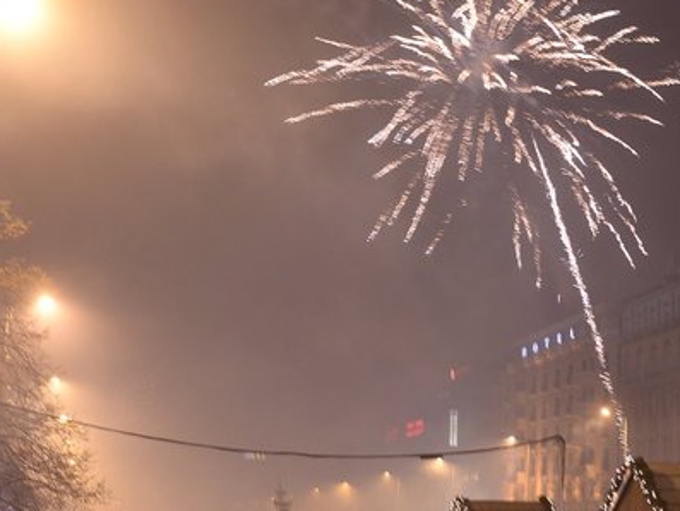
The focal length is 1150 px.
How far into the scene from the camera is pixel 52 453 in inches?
1434

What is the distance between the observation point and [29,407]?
120ft

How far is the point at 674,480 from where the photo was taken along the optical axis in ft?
68.3

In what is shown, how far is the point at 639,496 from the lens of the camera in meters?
21.2

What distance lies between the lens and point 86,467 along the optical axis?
37.7 metres

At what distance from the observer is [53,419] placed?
3540 centimetres
